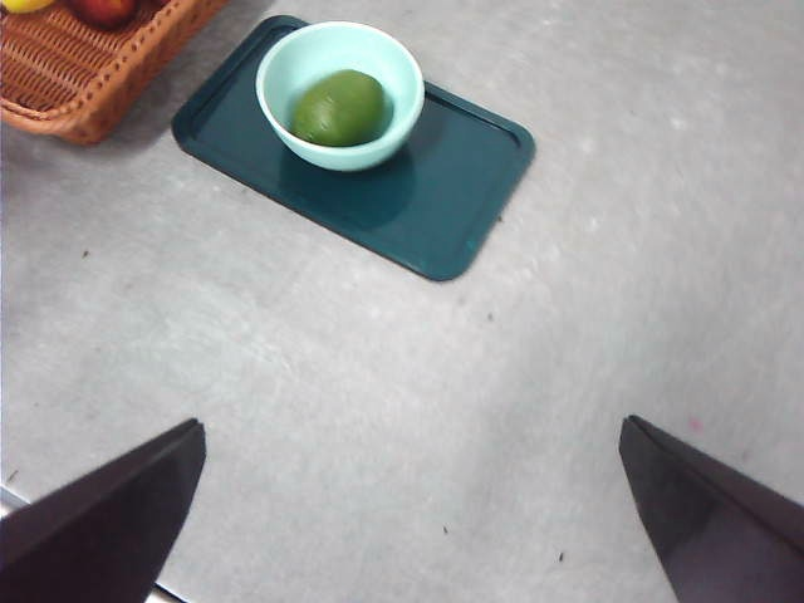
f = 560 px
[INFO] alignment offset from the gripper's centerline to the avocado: 5.2 cm left, then 5.4 cm up
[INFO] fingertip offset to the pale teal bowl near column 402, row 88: 0.7 cm left, then 6.6 cm up, then 36.3 cm forward
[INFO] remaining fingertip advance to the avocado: 32.9 cm
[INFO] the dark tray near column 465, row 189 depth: 45.8 cm
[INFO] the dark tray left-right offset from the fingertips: 4.3 cm right
